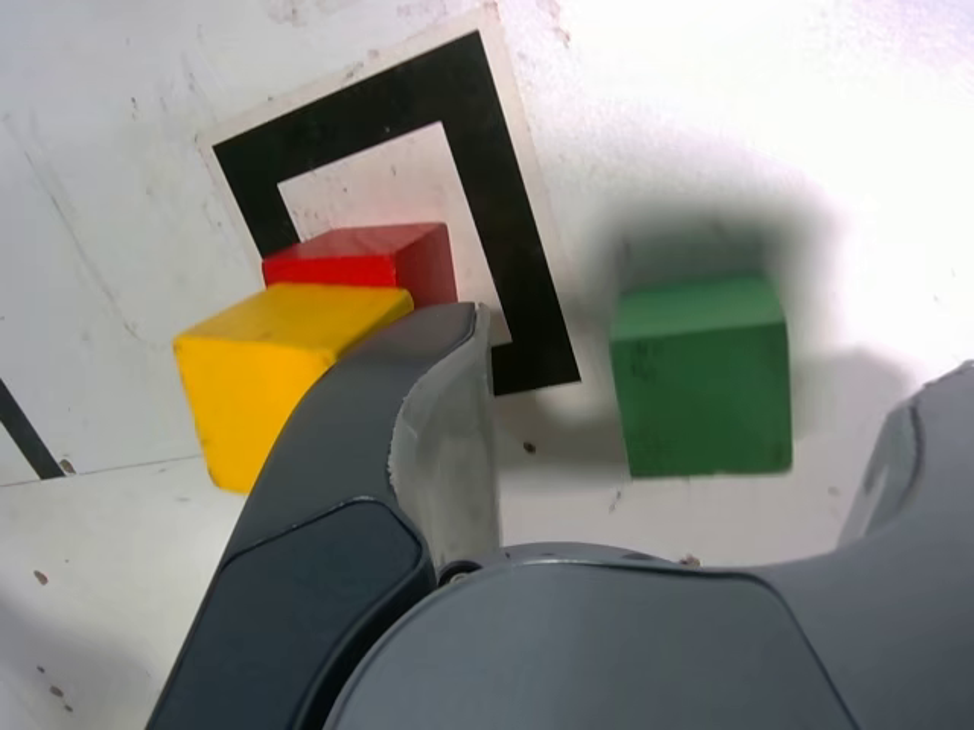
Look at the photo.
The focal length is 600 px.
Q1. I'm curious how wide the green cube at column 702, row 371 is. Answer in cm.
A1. Around 3.9 cm

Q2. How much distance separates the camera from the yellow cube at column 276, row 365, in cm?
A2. Around 12.3 cm

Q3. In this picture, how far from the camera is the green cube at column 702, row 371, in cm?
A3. Around 13.8 cm

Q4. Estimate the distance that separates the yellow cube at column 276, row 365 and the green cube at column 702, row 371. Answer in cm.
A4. Around 9.5 cm

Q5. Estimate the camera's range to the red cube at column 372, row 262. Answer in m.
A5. Around 0.152 m

